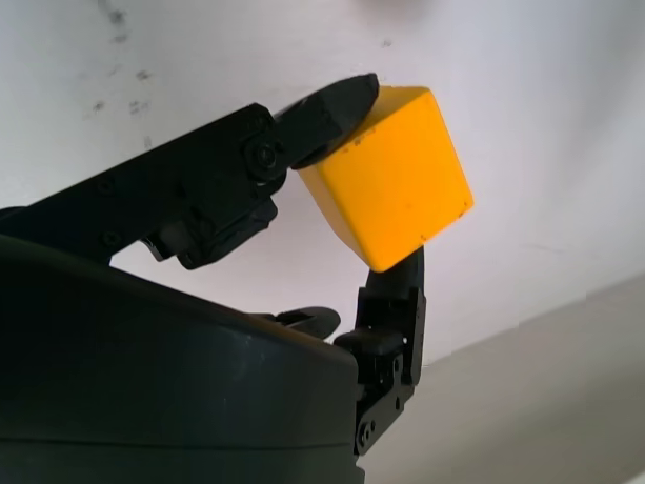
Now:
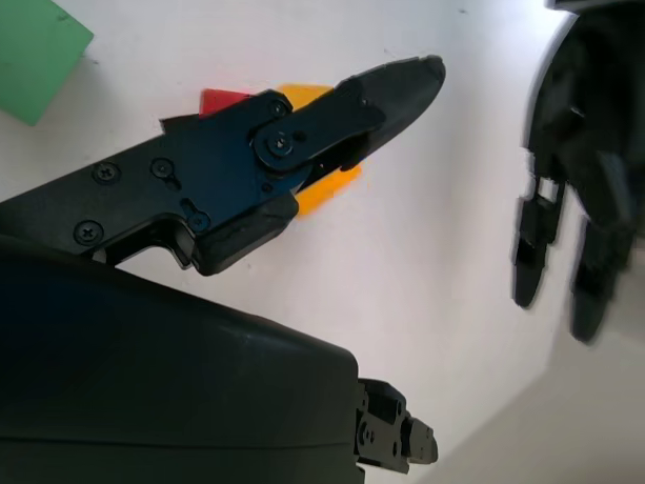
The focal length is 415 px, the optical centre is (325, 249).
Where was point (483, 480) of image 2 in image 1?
[548, 357]
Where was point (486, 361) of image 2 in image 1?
[592, 248]
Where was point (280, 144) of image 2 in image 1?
moved
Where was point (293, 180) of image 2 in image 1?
on the gripper
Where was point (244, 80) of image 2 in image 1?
out of view
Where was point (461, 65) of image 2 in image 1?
out of view
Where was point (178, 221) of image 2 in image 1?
on the gripper
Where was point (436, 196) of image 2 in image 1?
[606, 36]
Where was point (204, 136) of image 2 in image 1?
on the gripper
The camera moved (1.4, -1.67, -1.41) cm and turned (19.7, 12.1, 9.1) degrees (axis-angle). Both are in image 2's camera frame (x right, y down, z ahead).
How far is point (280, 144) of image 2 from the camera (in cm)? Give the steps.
In image 1: it moved, so can't triangulate
Depth by eye ≈ 8.8 cm
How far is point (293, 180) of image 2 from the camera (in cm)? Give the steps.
In image 1: it moves with the camera, so can't triangulate
Depth by eye ≈ 9.1 cm
